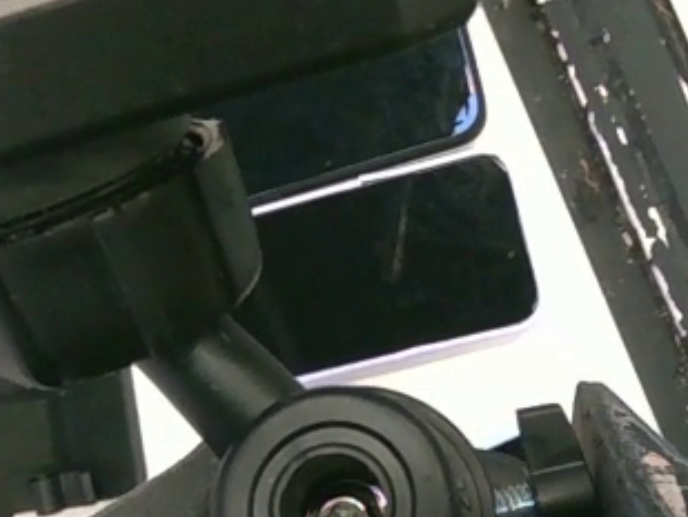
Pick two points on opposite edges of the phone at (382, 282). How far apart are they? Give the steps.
Physical span ≈ 6.9 cm
Edge pixels: (359, 187), (400, 352)
Span in the image = √((400 - 359)² + (352 - 187)²) = 170 px
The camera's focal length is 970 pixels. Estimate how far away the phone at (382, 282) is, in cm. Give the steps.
Depth = focal length · physical span / span in the image = 970 · 6.9 / 170 = 39.4 cm
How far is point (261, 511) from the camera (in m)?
0.100
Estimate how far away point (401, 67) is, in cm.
39.2
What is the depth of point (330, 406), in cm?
10.6
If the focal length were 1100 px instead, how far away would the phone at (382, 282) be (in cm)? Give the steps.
Depth = focal length · physical span / span in the image = 1100 · 6.9 / 170 = 44.6 cm
